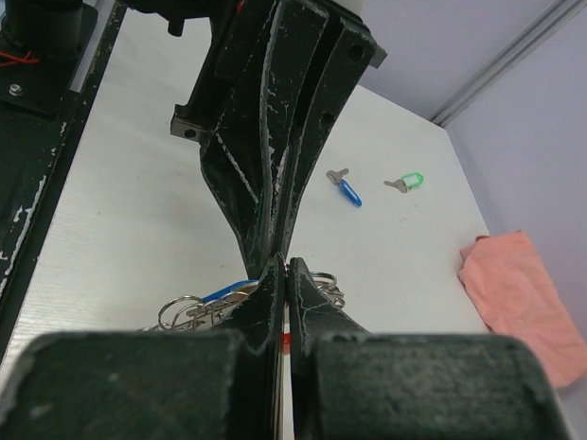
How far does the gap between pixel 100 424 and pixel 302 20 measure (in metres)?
0.153

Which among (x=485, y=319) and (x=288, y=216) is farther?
(x=485, y=319)

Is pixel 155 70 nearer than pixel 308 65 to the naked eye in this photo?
No

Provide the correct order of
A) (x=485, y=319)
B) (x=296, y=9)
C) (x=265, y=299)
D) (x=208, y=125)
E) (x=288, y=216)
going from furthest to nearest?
(x=485, y=319) → (x=208, y=125) → (x=288, y=216) → (x=296, y=9) → (x=265, y=299)

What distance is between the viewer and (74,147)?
1.163ft

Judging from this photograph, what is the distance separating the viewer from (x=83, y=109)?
383 mm

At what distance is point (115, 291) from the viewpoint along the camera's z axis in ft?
0.997

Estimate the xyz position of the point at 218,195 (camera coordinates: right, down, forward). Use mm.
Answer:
(-39, -13, 193)

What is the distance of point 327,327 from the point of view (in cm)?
8.0

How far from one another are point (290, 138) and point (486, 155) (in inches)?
29.42

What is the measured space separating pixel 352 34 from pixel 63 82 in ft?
1.128

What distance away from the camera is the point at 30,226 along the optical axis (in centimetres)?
29.6

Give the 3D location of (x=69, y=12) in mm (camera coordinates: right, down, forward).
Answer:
(-217, -201, 356)

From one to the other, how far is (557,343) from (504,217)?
10.31 inches

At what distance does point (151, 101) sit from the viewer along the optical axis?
437 mm

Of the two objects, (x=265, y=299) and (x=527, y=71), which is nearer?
(x=265, y=299)

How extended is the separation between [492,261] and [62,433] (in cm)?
62.9

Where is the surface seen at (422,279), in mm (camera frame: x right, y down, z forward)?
(184, 85, 525)

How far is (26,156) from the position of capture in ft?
1.059

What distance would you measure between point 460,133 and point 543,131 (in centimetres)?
18.9

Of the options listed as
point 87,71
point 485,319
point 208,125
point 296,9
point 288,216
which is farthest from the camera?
point 485,319

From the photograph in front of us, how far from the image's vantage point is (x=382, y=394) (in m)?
0.031

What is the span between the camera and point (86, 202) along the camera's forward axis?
33.2cm
